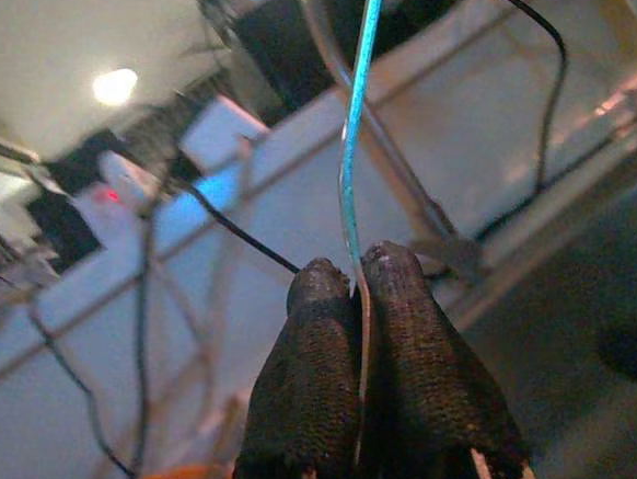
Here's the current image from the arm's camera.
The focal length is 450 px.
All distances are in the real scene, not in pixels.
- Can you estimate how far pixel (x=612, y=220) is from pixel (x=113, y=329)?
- 489 mm.
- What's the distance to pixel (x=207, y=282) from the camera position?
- 436 mm.
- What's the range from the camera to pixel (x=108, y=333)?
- 409 mm.
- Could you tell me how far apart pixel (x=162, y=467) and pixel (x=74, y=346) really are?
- 143 mm.
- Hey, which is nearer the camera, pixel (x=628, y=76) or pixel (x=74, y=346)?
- Pixel (x=74, y=346).
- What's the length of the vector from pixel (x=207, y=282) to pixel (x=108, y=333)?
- 101 mm.
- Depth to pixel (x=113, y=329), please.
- 411 mm.
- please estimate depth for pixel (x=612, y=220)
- 423 mm.
